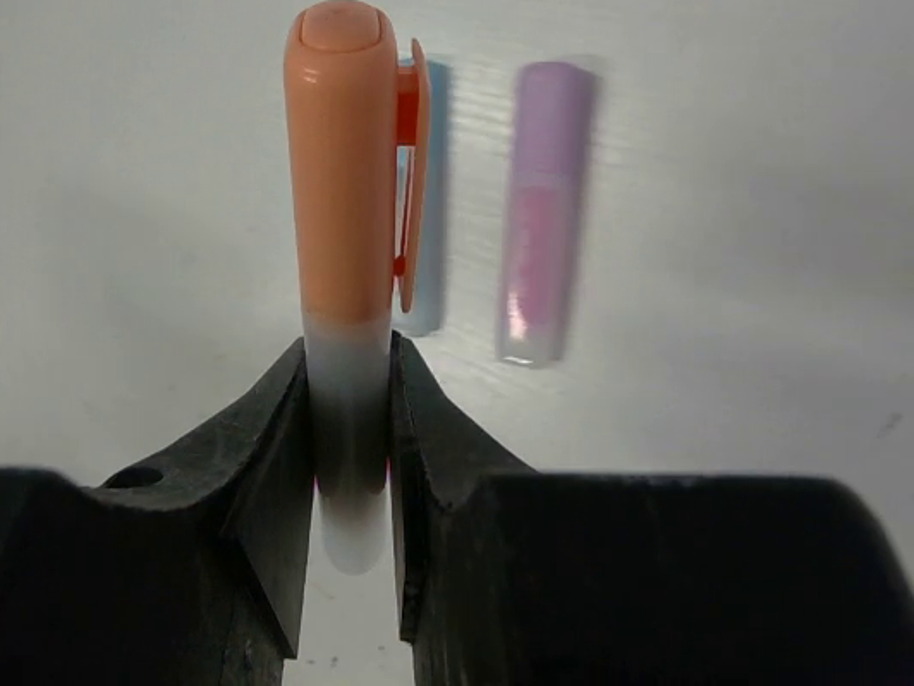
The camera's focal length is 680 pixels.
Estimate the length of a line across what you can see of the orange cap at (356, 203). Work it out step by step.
Physical span ≈ 4.2 cm
Edge pixels: (356, 2), (356, 322)
Span in the image = 322 − 2 = 320 px
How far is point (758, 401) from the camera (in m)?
0.242
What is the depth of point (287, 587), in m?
0.093
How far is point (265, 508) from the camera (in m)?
0.072
